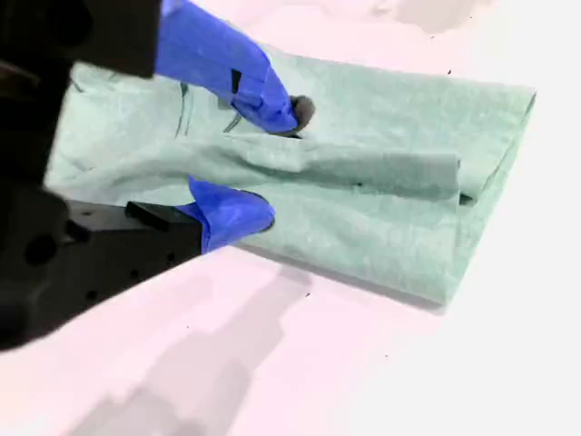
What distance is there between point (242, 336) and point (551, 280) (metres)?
0.134
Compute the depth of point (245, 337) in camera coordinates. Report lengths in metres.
0.170
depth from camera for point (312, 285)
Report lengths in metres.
0.180
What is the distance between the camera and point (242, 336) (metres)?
0.170
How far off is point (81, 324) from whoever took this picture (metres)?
0.183
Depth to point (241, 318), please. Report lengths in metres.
0.175
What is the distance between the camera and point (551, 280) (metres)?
0.168
